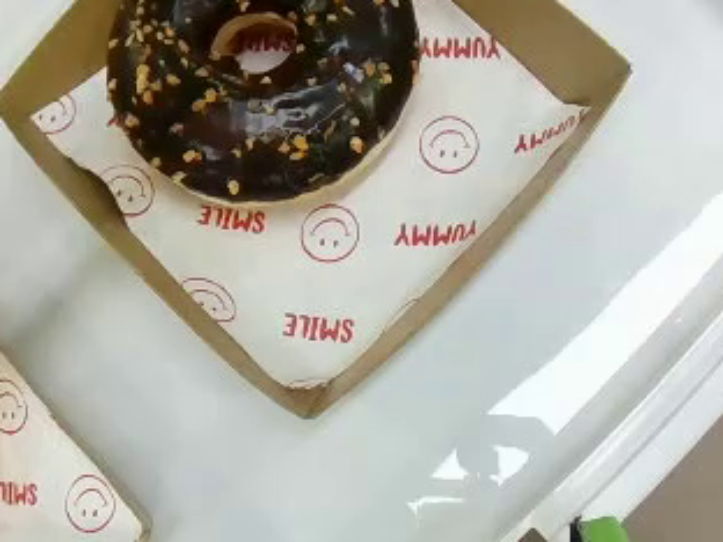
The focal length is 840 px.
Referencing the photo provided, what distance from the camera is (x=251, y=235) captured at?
9.49 inches

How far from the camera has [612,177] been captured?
0.24 m

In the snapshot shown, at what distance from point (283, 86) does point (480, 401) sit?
0.10m

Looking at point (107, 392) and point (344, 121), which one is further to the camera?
point (107, 392)

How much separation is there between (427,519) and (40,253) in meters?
0.15

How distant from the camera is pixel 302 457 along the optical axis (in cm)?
23.8

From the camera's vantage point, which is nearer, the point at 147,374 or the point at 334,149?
the point at 334,149

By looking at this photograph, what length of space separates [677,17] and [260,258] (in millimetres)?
148

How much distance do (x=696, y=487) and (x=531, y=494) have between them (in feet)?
0.18

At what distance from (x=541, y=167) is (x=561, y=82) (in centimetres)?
2.6

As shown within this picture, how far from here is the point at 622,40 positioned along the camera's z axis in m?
0.24

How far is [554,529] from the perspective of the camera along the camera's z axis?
20.9 cm

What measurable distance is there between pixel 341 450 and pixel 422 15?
131mm

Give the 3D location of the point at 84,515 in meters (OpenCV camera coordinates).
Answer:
(-0.084, 0.075, 0.240)

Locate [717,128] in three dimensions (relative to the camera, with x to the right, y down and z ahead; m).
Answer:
(0.108, -0.043, 0.238)

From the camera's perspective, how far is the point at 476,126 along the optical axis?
24.1 centimetres

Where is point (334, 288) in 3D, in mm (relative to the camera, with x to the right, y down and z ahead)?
(-7, 5, 239)

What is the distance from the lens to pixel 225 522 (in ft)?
0.78

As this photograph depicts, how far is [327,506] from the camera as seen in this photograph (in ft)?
0.77

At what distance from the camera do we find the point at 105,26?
24.6cm

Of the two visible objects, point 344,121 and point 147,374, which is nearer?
point 344,121
